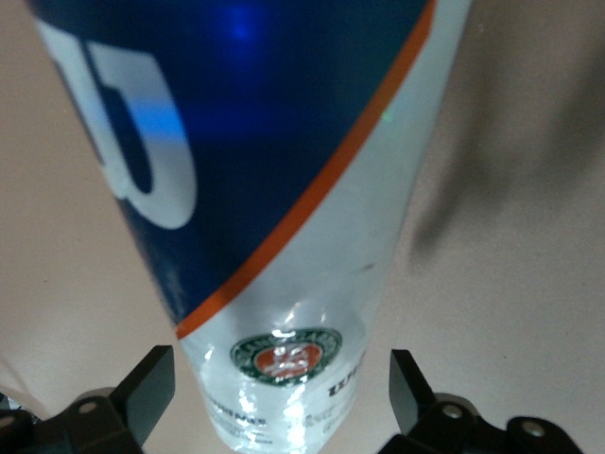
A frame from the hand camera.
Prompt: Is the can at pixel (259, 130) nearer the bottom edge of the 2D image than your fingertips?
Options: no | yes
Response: no

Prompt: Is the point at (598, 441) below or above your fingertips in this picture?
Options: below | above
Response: below

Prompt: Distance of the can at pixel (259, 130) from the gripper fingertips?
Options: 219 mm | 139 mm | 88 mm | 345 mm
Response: 139 mm

